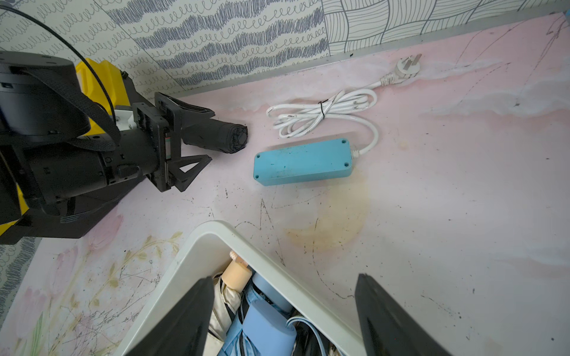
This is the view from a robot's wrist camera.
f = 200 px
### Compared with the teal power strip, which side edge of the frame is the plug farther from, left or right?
left

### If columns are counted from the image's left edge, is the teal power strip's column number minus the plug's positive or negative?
negative

